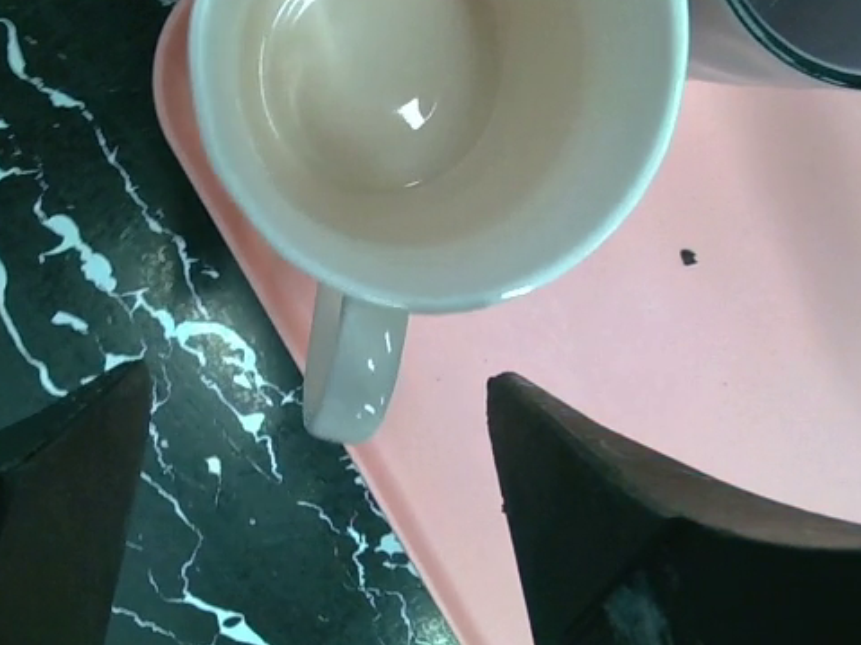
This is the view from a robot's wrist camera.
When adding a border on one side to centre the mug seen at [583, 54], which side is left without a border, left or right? Left
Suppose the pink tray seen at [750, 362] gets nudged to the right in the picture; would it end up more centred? No
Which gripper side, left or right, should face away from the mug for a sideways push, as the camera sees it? Left
